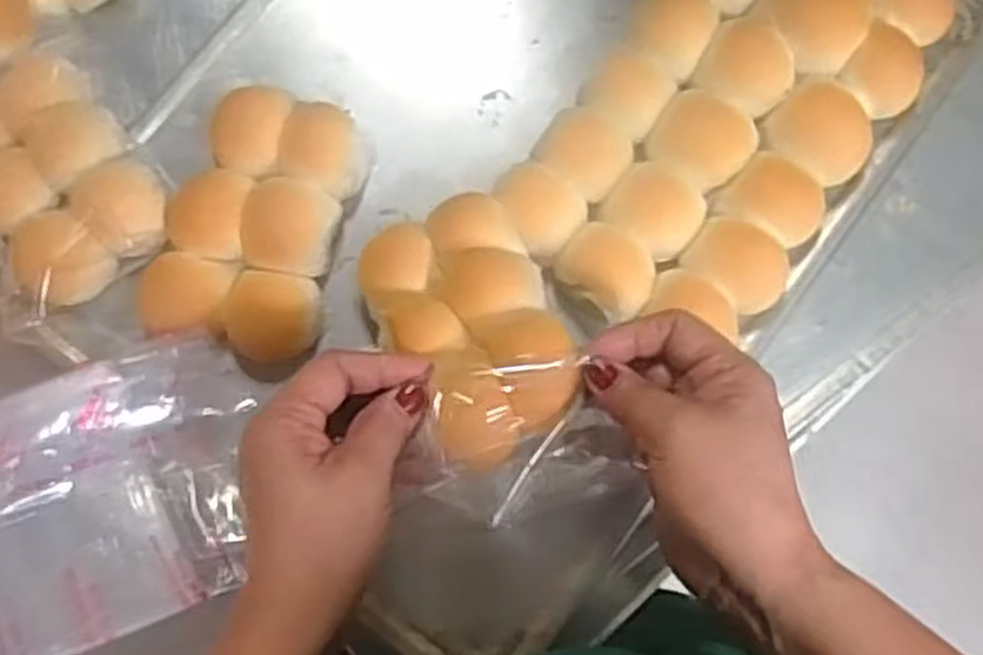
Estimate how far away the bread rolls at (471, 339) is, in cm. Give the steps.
Endpoints: (393, 223), (513, 454)
True span ≈ 12.1 cm
Apparent span = √((513 - 393)² + (454 - 223)²) = 260 px
Focal length ≈ 930 px
Distance from the camera = focal length · true span / apparent span = 930 · 12.1 / 260 = 43.3 cm
